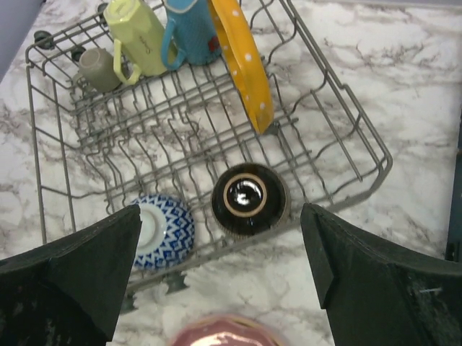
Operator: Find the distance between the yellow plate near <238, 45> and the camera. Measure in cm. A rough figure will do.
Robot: 28 centimetres.
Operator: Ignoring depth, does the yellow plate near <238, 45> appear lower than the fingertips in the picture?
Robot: No.
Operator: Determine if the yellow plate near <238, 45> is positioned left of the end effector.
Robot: No.
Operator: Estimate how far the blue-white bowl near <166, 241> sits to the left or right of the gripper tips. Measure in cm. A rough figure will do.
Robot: 8 centimetres left.
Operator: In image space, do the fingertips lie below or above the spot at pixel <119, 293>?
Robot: Above.
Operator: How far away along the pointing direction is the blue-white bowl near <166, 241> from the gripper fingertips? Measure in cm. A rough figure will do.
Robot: 9 centimetres.
